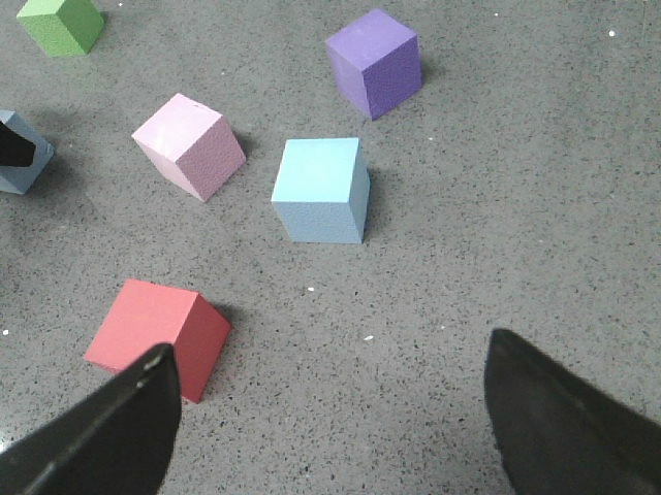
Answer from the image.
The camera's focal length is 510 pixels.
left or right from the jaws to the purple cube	right
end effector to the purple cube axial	36.7 centimetres
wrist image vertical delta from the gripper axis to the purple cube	6.3 centimetres up
